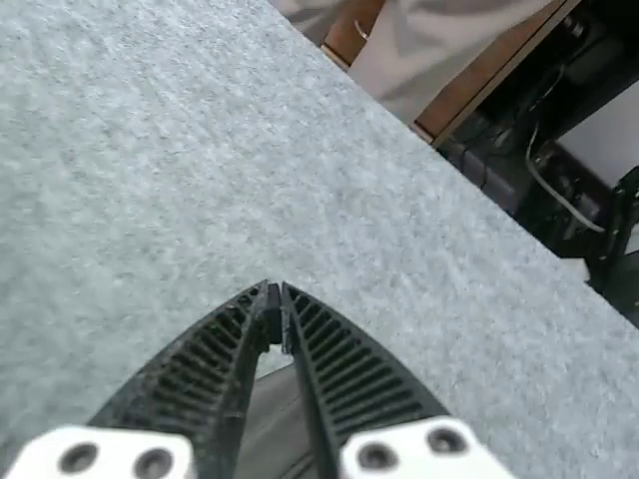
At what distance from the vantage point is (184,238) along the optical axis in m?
0.199

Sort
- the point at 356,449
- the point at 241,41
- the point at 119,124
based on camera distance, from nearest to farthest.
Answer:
the point at 356,449 < the point at 119,124 < the point at 241,41

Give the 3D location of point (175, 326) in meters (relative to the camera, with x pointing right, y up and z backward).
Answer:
(-0.056, -0.037, -0.182)

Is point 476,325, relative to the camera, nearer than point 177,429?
No

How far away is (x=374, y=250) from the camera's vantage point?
0.750ft

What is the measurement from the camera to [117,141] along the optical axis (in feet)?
0.696

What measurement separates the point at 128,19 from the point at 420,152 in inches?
7.18

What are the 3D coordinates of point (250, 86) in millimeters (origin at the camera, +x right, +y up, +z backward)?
(-36, 83, -254)

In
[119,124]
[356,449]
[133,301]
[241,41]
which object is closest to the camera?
[356,449]

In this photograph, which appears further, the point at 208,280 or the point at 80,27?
the point at 80,27

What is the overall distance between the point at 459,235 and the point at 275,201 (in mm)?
106

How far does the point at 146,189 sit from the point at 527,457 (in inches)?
8.33

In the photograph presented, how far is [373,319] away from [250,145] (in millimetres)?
108

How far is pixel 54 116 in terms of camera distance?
208 mm

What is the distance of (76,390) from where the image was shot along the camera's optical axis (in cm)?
16.4

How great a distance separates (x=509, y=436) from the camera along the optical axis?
20.8 cm

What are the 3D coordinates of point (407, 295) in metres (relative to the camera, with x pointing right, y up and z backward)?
(0.046, -0.031, -0.224)

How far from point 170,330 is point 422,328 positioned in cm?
11.6

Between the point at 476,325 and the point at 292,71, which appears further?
the point at 292,71

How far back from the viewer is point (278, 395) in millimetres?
177

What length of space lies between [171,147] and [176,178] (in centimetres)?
1.8

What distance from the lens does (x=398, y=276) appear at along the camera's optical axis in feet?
0.744

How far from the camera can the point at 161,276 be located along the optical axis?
0.189 metres
